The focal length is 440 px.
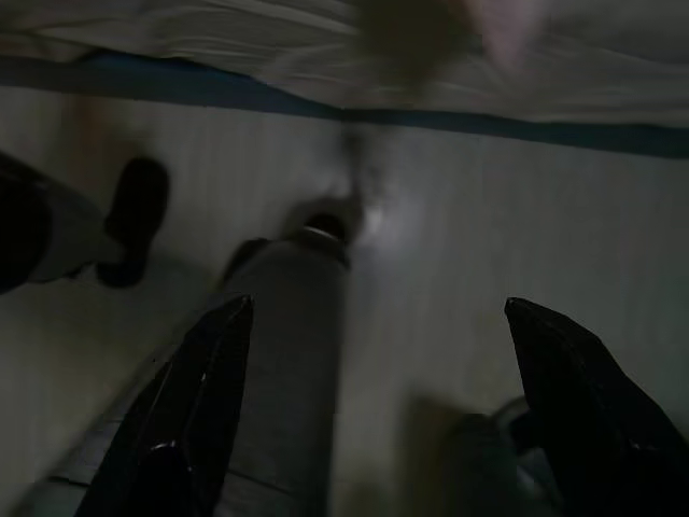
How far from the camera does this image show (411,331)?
658mm

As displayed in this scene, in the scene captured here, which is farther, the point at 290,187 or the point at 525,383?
the point at 290,187

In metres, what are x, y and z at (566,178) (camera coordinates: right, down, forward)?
(0.319, -0.105, 0.630)

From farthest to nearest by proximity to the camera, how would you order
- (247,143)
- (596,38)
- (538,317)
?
1. (247,143)
2. (596,38)
3. (538,317)

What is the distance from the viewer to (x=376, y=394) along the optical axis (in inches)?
26.09

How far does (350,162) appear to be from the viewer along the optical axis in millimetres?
627

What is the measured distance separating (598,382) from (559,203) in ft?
2.039

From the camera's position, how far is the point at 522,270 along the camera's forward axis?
639mm

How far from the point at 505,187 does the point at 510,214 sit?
39mm

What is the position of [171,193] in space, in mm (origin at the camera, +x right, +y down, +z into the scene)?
(-249, -84, 633)

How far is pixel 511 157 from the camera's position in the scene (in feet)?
2.057

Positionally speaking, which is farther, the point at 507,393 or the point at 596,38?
the point at 507,393

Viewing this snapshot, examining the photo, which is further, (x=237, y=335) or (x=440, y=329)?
(x=440, y=329)

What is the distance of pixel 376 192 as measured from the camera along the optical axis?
631 mm

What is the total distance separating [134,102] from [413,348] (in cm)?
53.4

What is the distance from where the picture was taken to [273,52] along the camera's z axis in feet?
1.060

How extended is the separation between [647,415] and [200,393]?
0.247 ft

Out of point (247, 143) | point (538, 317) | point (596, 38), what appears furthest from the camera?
point (247, 143)

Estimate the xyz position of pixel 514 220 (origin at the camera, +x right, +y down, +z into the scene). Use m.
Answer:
(0.241, -0.045, 0.625)

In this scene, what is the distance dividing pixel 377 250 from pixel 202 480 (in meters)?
0.571

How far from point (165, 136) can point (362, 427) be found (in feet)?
1.697

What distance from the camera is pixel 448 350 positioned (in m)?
0.659

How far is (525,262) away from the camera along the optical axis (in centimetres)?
63.7
